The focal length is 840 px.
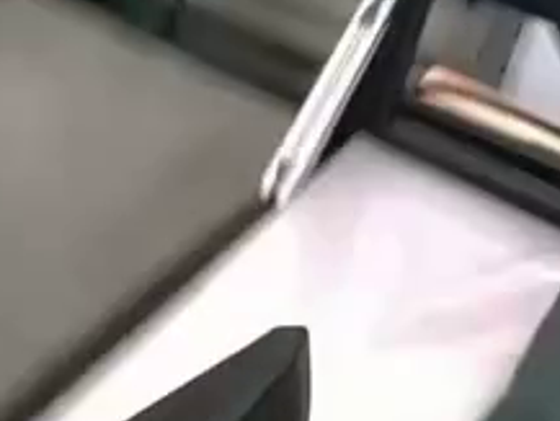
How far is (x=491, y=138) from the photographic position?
1.913ft

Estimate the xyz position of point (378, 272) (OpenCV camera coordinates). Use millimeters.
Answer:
(60, 37, 499)

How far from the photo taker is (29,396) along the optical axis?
0.378 m

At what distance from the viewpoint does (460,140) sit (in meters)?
0.598

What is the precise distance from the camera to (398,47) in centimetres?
55.1

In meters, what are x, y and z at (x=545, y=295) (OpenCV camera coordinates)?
(0.168, 0.054, 0.511)

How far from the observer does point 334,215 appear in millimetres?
537

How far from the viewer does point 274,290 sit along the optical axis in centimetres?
46.6

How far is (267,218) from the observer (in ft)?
1.695

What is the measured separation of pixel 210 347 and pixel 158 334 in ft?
0.086

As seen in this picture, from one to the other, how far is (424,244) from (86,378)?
9.27 inches

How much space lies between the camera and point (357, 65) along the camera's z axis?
0.533 meters

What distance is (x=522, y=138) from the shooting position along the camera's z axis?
0.576 meters

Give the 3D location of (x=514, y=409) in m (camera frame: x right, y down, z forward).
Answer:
(0.122, 0.103, 0.421)

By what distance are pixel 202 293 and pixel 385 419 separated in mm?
120
